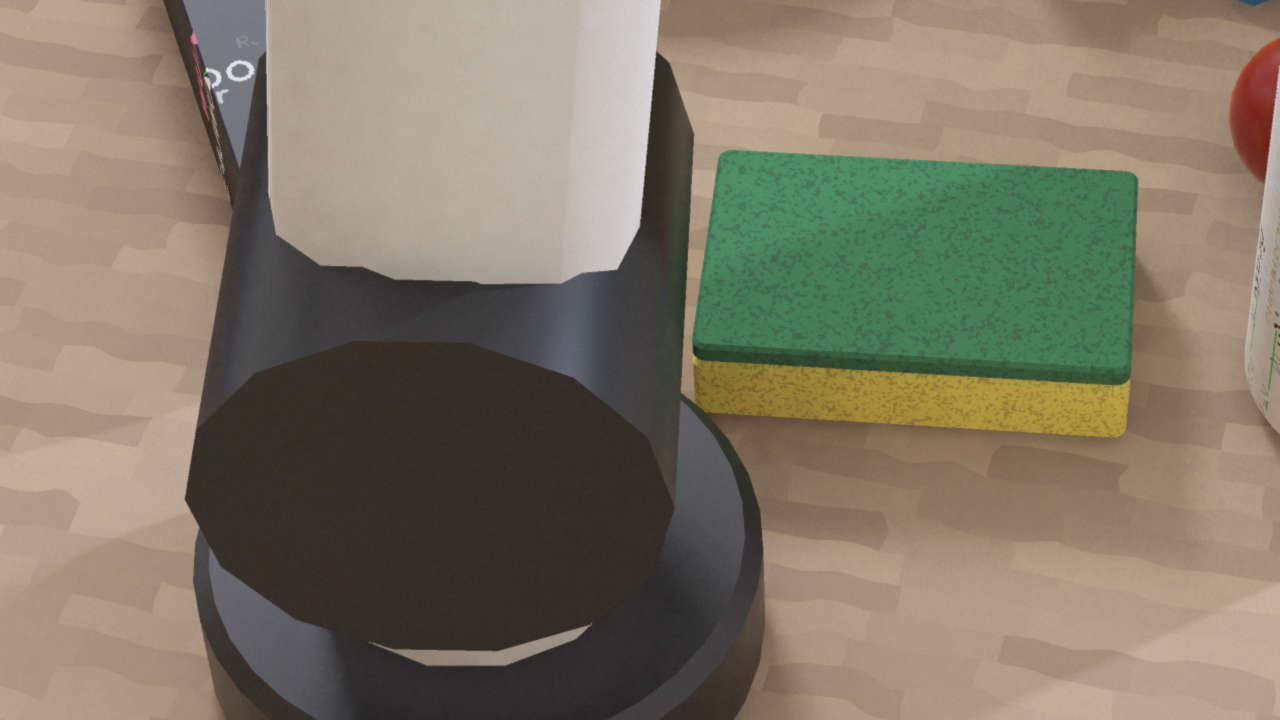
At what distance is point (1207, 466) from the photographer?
859mm

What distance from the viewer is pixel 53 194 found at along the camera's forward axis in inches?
36.85

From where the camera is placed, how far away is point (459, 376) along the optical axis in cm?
69.1

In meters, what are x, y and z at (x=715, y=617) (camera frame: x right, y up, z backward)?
(0.016, -0.056, -0.791)

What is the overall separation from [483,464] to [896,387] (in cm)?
17.6

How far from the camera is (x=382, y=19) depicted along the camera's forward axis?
64.8 cm

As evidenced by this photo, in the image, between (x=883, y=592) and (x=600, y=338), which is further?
(x=883, y=592)

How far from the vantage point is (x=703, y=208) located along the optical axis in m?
0.923

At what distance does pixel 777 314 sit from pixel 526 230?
0.183 meters

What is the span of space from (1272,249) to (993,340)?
7.0cm

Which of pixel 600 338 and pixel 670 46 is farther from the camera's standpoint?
pixel 670 46

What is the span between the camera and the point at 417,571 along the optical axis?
736 mm

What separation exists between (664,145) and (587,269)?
0.055 meters

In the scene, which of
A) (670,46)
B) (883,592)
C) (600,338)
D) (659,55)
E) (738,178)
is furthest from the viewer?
(670,46)

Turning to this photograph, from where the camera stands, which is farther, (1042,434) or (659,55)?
(1042,434)

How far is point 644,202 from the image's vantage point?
29.07 inches

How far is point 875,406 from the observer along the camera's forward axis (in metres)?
0.866

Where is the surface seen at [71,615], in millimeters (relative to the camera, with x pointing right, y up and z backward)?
(-132, -59, -843)

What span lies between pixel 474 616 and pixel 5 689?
0.140 meters

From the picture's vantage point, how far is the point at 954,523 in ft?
2.791

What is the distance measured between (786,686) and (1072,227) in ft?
0.458

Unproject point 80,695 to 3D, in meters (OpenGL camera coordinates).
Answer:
(-0.127, -0.076, -0.827)

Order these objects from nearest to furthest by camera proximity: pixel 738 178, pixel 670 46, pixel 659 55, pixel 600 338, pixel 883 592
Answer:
pixel 600 338
pixel 659 55
pixel 883 592
pixel 738 178
pixel 670 46
